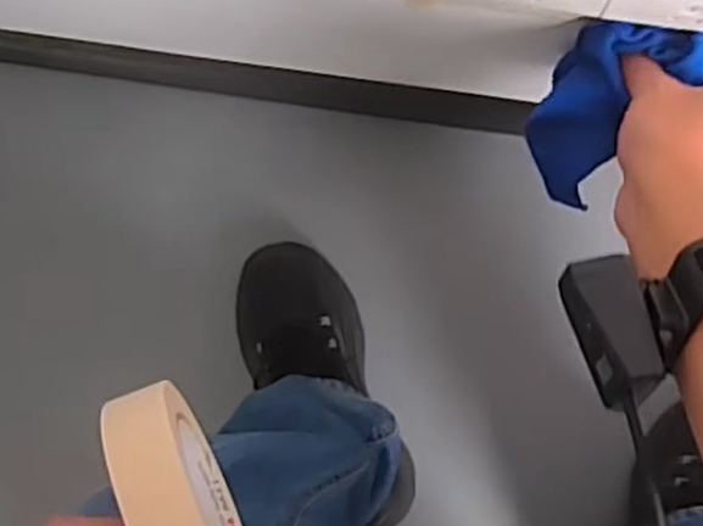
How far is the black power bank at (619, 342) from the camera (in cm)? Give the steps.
Edges: (586, 259), (639, 404)
Real size ≈ 7.0 cm
Apparent size = sqrt((639 - 586)^2 + (404 - 259)^2) = 154 px
Focal length ≈ 840 px
Depth = focal length * real size / apparent size = 840 * 7.0 / 154 = 38.2 cm
